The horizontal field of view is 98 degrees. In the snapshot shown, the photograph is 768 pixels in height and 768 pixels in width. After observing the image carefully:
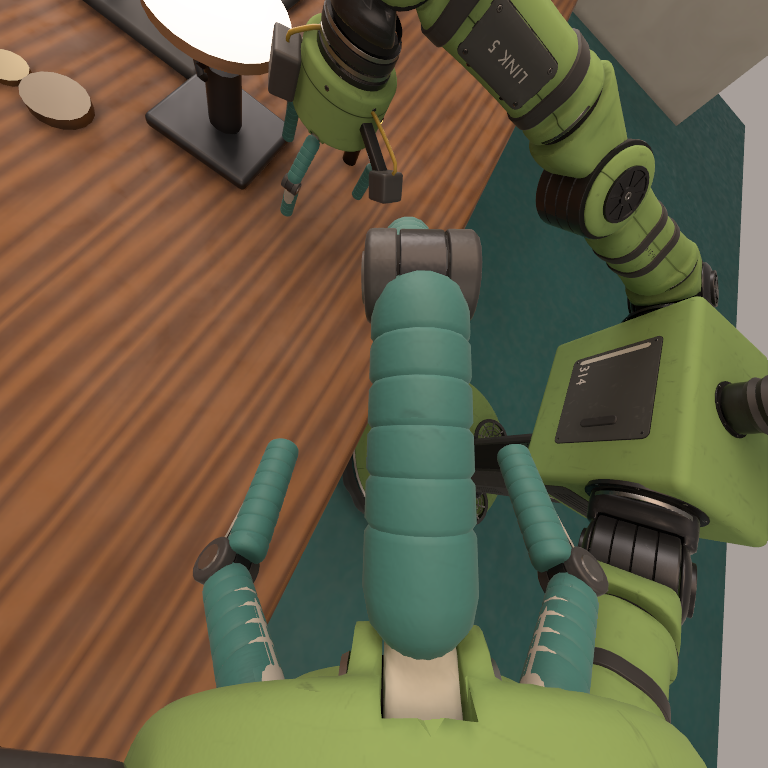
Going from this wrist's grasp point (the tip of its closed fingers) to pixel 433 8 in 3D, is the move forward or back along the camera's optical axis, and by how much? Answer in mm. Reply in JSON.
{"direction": "forward", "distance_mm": 96}

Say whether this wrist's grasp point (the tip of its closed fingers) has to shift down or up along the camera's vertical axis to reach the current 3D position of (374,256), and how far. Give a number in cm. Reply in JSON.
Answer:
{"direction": "up", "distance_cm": 2.2}

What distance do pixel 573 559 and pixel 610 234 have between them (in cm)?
40.0

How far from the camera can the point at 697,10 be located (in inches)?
90.05

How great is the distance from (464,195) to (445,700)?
0.630 metres

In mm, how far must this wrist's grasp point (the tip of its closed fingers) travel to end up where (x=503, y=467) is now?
53

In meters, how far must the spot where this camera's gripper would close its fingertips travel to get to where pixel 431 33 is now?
0.283

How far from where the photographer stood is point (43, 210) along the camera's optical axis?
1.060 feet

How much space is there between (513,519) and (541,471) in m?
1.025

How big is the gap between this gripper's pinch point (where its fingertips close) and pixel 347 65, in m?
0.284

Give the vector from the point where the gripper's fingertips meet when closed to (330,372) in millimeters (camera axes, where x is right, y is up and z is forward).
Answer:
(-70, 19, 269)

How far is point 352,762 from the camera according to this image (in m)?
0.028

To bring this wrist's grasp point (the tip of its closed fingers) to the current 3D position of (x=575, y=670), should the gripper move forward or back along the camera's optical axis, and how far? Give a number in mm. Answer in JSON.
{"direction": "back", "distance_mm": 54}

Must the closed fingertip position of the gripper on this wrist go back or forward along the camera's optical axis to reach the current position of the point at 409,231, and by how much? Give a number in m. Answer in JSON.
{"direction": "back", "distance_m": 0.084}

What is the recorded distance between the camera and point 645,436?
39.5 cm

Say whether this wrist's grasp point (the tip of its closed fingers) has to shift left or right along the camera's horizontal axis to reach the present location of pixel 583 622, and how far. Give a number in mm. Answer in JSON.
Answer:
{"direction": "right", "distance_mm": 46}

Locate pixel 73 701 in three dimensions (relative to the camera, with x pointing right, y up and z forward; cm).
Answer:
(-24.4, -25.0, 26.4)

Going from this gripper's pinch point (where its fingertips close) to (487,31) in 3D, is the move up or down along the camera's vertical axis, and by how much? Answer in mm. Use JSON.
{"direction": "up", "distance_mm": 255}

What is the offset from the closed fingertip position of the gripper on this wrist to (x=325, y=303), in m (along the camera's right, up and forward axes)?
(-0.079, 0.105, 0.285)

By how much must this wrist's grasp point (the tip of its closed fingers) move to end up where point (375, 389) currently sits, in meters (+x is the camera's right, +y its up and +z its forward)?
(-0.007, 0.005, -0.088)
